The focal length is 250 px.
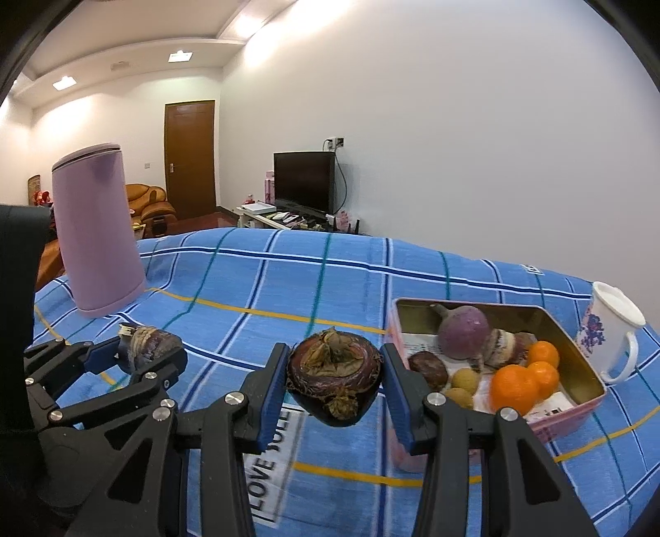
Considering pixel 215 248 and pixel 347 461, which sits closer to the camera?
pixel 347 461

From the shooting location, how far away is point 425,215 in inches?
51.28

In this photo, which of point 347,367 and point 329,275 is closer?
point 347,367

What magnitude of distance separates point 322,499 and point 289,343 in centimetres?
15.3

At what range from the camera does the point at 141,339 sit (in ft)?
0.407

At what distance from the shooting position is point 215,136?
11.289 feet

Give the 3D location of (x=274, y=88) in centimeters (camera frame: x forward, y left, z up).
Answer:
(198.2, 61.0, 202.3)

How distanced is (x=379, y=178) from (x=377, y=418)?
1519 millimetres

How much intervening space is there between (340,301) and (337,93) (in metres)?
1.829

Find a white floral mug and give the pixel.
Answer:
(609, 326)

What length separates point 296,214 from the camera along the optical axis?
193.5 centimetres

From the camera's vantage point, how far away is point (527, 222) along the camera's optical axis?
34.44 inches

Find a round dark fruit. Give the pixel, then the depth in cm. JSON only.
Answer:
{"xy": [333, 372], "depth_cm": 9.8}

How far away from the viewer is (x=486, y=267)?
0.979ft

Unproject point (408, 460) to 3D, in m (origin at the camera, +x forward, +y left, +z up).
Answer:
(0.125, -0.047, -0.109)

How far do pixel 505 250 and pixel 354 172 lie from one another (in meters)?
1.081

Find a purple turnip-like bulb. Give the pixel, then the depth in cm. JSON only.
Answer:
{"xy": [464, 335], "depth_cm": 20.1}

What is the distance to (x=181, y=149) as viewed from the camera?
3166mm

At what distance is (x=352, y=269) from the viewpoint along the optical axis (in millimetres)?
307

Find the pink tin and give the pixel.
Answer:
(571, 363)

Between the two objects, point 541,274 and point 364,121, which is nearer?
point 541,274
